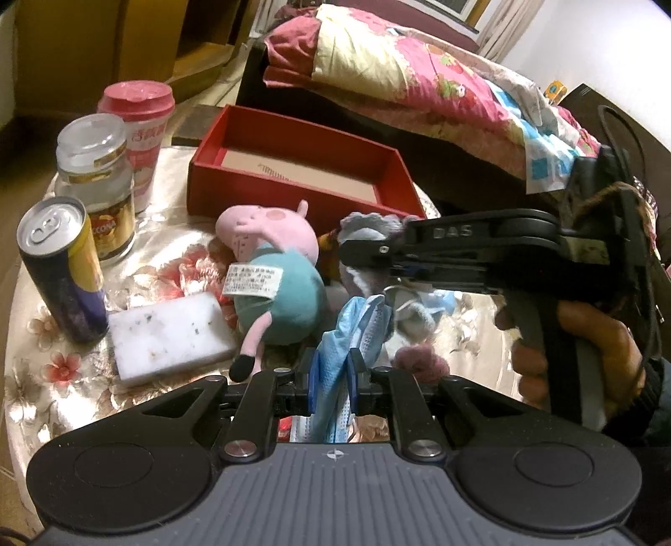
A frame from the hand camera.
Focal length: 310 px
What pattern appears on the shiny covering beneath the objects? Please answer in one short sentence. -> The shiny covering has a floral pattern.
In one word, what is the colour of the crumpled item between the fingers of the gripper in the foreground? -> Blue
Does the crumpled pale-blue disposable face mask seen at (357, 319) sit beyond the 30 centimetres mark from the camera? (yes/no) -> no
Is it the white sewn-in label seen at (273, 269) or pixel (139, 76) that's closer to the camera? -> Going with the white sewn-in label seen at (273, 269).
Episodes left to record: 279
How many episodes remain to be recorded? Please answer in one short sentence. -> There are 279 episodes left to record.
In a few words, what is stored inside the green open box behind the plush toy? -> The box is red and appears empty.
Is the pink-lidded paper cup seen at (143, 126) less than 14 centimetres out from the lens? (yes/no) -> no
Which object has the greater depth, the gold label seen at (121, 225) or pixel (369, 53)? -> Pixel (369, 53) lies farther out.
